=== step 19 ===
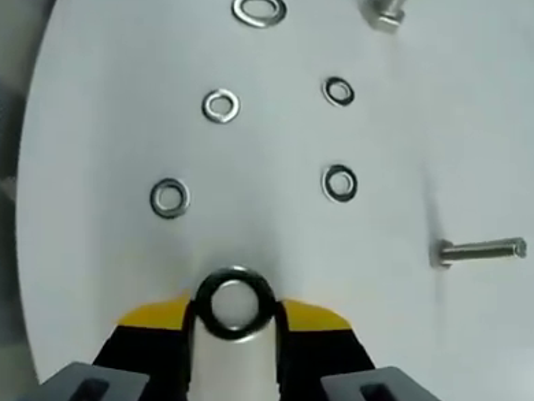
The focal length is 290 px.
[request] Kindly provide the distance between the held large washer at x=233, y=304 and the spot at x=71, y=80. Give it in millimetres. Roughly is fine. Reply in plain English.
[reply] 155mm or so.
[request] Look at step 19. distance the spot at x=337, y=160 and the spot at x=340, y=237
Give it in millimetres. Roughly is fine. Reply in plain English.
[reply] The distance is about 38mm.
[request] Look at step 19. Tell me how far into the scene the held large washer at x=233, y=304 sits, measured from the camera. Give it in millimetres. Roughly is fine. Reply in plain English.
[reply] It's 123mm away.
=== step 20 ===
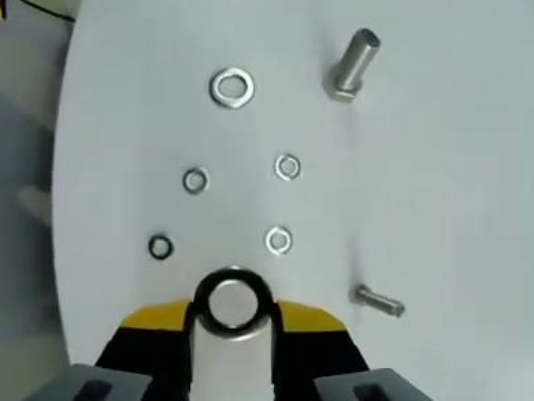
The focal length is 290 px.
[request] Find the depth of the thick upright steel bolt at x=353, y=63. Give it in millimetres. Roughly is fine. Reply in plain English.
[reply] Approximately 180mm.
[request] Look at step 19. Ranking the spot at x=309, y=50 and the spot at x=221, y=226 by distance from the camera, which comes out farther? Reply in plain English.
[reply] the spot at x=309, y=50
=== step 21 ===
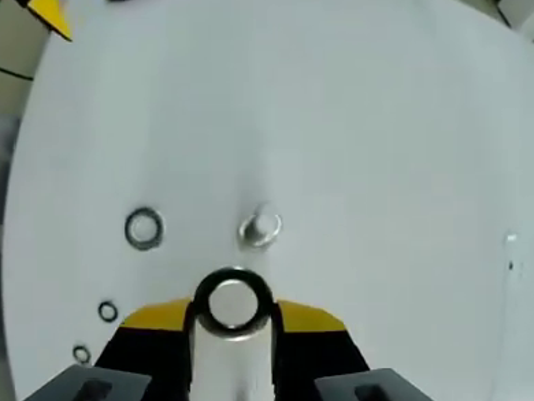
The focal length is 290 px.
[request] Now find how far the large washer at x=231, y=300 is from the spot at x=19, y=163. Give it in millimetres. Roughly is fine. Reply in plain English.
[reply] That's roughly 245mm.
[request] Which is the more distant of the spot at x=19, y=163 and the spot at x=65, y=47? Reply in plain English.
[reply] The spot at x=65, y=47 is the farther one.
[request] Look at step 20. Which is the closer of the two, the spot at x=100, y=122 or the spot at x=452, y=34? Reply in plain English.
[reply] The spot at x=100, y=122 is closest.
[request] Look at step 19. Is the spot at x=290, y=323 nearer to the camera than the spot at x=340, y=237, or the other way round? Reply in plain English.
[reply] That would be the spot at x=290, y=323.
